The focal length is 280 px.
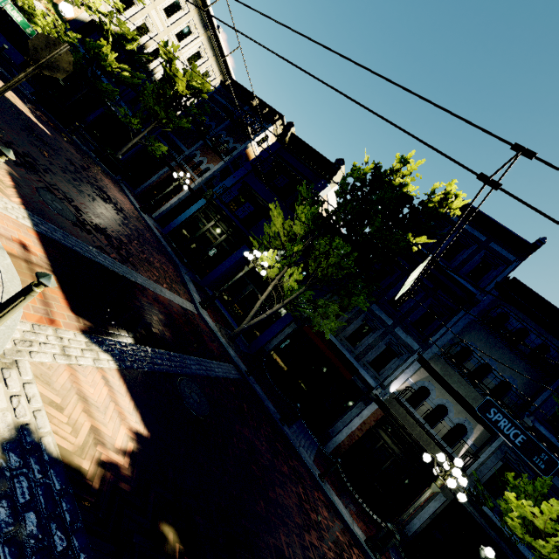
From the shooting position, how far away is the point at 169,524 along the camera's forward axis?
3.11 meters

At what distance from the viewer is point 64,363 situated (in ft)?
11.4

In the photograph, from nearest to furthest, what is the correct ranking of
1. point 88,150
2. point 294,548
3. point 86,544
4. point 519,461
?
point 86,544
point 294,548
point 519,461
point 88,150

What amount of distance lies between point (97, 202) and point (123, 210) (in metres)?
3.02

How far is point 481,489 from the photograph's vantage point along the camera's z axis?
9828 millimetres

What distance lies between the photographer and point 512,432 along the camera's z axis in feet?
21.1

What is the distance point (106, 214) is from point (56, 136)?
5.69 meters

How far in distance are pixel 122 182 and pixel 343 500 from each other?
70.0 feet

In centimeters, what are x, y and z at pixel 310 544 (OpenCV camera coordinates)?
(61, 523, 552)

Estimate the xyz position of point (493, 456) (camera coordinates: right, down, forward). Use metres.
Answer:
(8.83, 7.29, 11.52)

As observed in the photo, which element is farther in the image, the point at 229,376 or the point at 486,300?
the point at 486,300

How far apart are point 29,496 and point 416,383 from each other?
46.4ft

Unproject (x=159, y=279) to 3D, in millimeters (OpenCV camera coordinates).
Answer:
(-4307, -16, 10023)

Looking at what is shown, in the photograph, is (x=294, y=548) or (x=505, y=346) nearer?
(x=294, y=548)

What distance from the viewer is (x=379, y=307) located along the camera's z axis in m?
14.5

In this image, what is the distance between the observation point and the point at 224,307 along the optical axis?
56.0 ft

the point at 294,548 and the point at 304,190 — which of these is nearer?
the point at 294,548

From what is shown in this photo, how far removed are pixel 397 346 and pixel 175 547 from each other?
1282cm

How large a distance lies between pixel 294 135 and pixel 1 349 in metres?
19.6

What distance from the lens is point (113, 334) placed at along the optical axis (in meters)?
4.87

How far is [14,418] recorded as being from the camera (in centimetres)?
251

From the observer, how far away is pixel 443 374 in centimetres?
1306

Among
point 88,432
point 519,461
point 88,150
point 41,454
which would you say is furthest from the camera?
point 88,150
